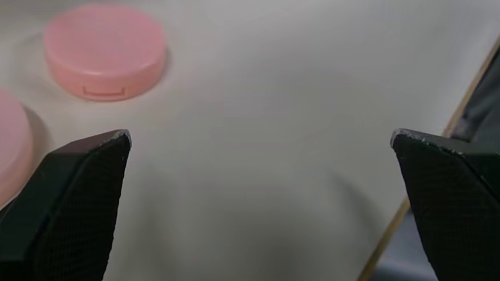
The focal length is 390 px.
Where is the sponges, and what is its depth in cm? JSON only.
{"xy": [105, 51], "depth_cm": 17.6}
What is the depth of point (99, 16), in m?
0.191
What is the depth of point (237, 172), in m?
0.153
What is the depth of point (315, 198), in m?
0.153
